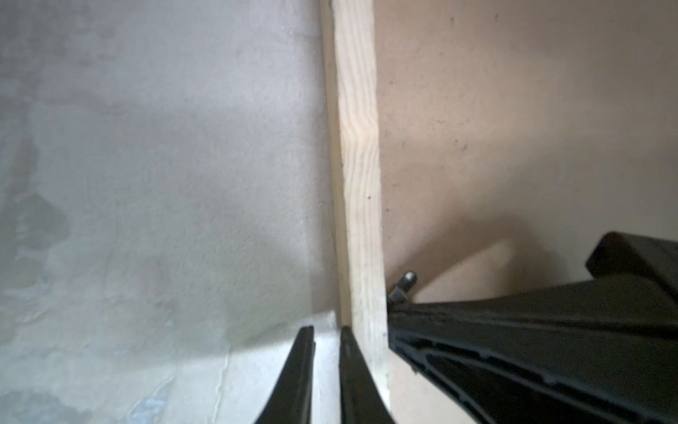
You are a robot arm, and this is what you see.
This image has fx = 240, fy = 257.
* **sensor-to-point (98,351) distance (centimetres):** 9.6
* **point (217,349) depth (centimetres):** 10.5
* **depth of point (573,370) (centimetres):** 6.5
* **estimated 3D distance, point (217,349) to point (286,236) (centimetres):** 5.6
* **estimated depth of point (97,117) (centimetres):** 8.7
* **distant one of point (109,131), point (399,270):** point (399,270)
* **point (286,236) camera range (centimetres):** 10.4
